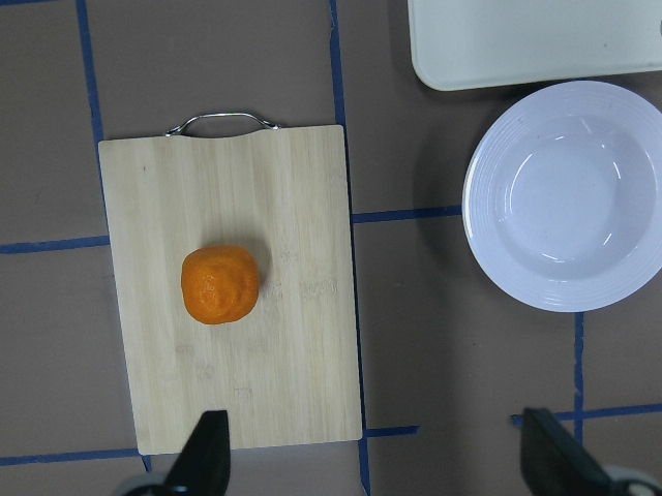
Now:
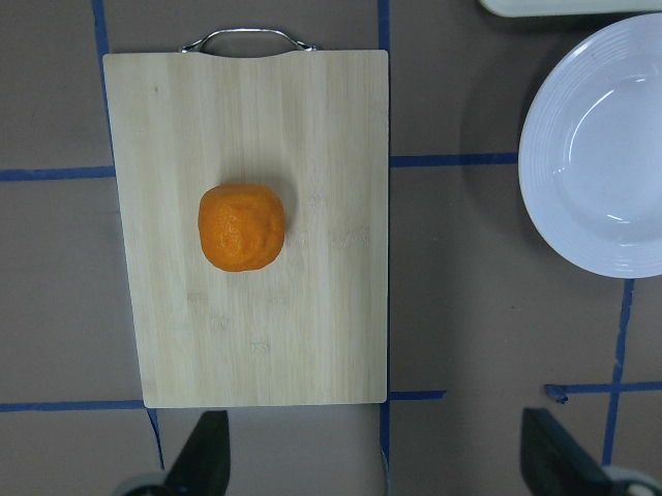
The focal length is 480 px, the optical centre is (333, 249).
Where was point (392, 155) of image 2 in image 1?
[353, 213]
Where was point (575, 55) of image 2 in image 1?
[505, 119]
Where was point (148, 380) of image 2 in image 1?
[142, 429]
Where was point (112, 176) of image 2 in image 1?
[107, 244]
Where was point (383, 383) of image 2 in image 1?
[358, 421]
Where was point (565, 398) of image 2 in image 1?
hidden
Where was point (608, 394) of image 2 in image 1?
[572, 421]
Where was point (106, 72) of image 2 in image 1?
[101, 156]
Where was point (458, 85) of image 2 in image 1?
[407, 150]
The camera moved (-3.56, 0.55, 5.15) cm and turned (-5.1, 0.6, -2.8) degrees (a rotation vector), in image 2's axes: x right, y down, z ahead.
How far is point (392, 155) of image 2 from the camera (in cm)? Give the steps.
Match in image 1: (353, 213)
Lens distortion: small
With the camera's turn undone = (353, 213) rotated by (5.1, -0.6, 2.8) degrees = (351, 171)
Shift in x = 351 - 392 = -41 px
Pixels from centre = 351 - 333 = 18 px
Depth = (focal length * move right - pixels from centre * move ahead) / shift = (480 * (-3.56) - 18 * 5.15) / (-41) = (-1708.8 - 92.7) / (-41) = -1801.5 / (-41) = 43.9 cm
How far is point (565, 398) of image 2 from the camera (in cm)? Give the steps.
Match in image 1: hidden, so can't triangulate
Depth ≈ 48.7 cm
